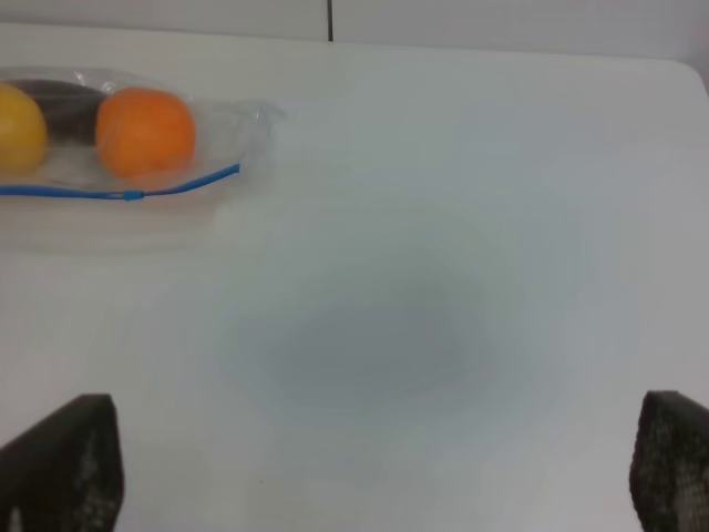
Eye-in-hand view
- the surface at (318, 263) camera depth: 43.7cm
- measured depth of the surface at (554, 355): 39.0cm
- the surface at (268, 360) distance from the surface at (51, 438): 29.1cm
- camera range to the surface at (51, 438): 9.9cm
- real distance the surface at (537, 206) to the surface at (318, 263): 16.1cm
- the surface at (268, 360) range from camera: 38.8cm
- measured depth of the surface at (537, 206): 47.1cm
